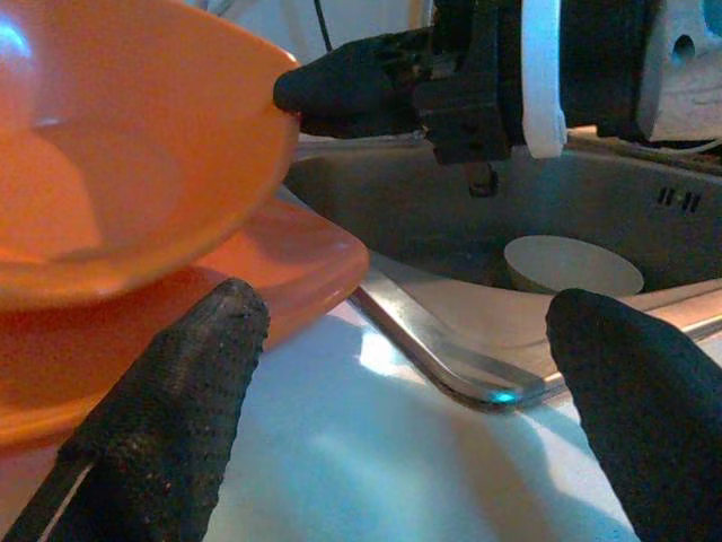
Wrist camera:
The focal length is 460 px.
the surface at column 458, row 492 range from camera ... 0.110 m.
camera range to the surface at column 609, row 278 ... 0.535 m.
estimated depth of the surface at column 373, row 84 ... 0.158 m.
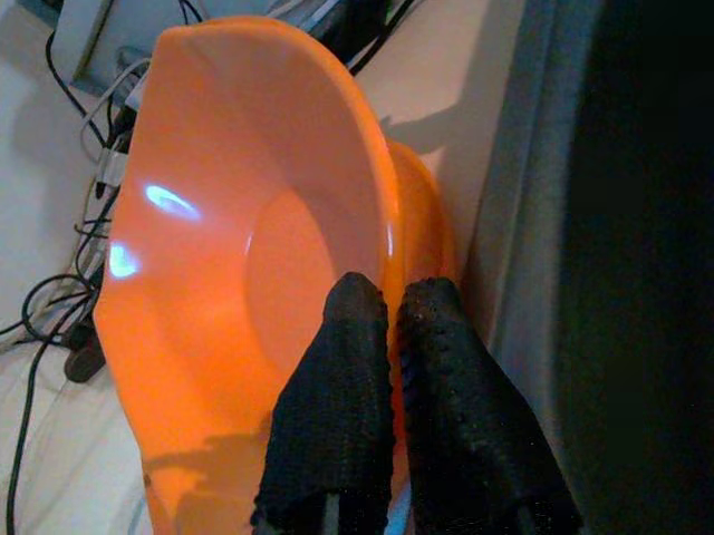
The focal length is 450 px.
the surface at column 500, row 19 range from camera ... 0.265 m.
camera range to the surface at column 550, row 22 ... 0.222 m.
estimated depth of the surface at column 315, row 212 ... 0.191 m.
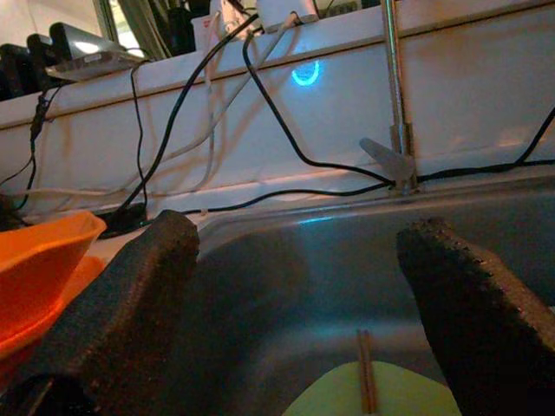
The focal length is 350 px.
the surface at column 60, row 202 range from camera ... 0.622 m.
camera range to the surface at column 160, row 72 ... 0.498 m.
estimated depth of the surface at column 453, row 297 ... 0.076 m.
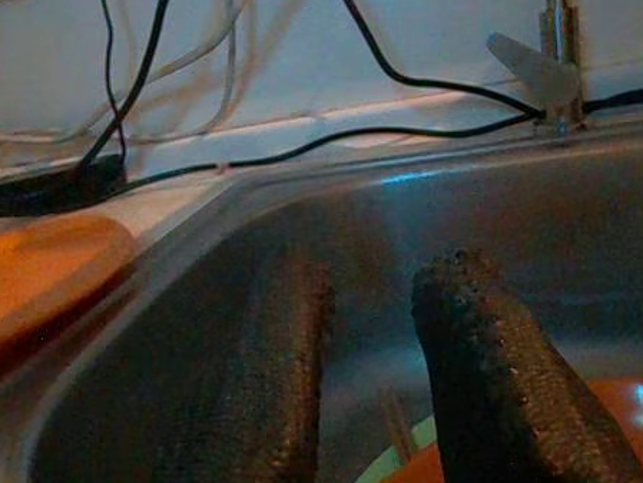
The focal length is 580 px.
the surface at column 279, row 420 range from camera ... 0.062 m.
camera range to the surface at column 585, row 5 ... 0.450 m.
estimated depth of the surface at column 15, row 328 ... 0.240 m.
